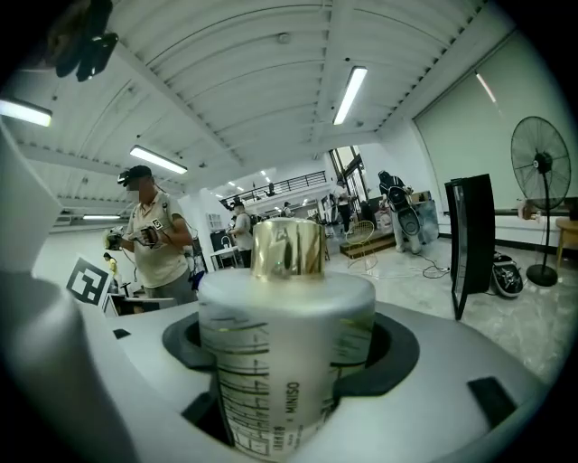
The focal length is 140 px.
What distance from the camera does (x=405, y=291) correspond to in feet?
3.676

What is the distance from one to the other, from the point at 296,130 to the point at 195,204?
10.417 ft

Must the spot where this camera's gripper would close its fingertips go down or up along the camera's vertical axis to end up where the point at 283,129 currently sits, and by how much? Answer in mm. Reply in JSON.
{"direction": "up", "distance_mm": 2003}

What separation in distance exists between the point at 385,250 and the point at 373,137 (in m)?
2.945

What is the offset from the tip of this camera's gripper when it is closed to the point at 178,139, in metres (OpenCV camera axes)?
(-1.804, -1.506, 1.540)

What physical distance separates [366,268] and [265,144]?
3.174m

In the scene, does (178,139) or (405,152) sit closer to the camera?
(178,139)

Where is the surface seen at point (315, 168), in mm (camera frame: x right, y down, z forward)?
(1350, -2889, 6286)

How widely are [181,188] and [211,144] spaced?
2.101 metres

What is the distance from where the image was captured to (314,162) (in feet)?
20.560

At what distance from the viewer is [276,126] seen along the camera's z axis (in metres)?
2.224

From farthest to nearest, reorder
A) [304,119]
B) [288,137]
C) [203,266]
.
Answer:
1. [203,266]
2. [288,137]
3. [304,119]

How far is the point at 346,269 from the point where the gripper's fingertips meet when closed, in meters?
2.394

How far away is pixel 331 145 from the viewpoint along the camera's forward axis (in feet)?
10.003

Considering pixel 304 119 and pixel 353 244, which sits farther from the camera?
pixel 353 244

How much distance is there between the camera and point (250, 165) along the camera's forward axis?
10.549 feet

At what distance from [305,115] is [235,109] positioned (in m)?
1.255

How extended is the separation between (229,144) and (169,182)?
1995 mm

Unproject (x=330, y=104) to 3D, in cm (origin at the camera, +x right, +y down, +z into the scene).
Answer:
(74.6, -214.0, 182.5)

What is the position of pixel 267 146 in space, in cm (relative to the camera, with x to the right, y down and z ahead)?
(-46.3, -186.6, 282.4)

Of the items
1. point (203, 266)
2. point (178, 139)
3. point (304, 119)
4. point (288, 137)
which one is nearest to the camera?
point (178, 139)

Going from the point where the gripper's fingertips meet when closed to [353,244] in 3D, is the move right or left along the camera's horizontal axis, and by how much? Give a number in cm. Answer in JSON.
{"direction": "right", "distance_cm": 139.8}

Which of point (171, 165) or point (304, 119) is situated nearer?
point (171, 165)

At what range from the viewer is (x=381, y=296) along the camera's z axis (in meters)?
1.234

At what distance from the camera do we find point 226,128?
190.0 centimetres

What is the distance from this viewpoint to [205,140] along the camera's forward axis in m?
1.971

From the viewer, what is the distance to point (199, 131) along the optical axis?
1.547 metres
